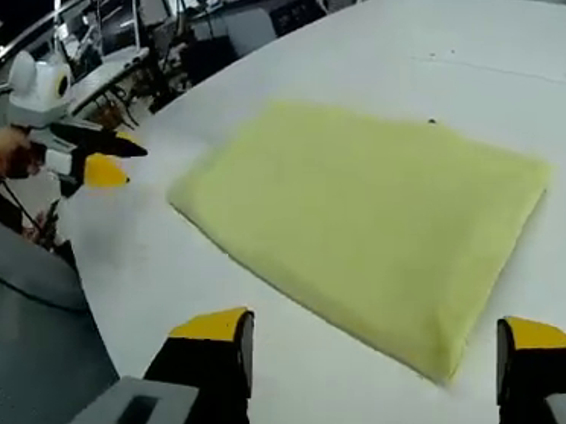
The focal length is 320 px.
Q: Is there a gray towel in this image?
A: no
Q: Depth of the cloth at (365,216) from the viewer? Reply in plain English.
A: The camera is 25.1 centimetres from the cloth at (365,216).
